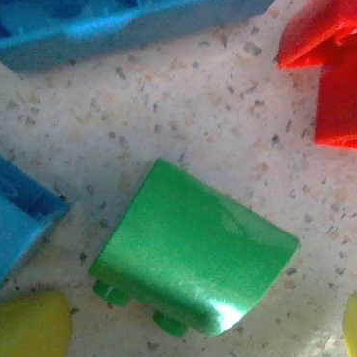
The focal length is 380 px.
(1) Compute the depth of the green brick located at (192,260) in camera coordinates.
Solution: The green brick located at (192,260) sits about 7.1cm away.
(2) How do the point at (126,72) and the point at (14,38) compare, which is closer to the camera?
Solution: The point at (14,38), by the look of it.
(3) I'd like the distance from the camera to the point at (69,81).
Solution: Its depth is about 9.5cm.
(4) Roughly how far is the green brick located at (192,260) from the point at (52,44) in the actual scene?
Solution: I get 5.1cm.
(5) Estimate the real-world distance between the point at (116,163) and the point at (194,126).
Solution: 2.3cm or so.
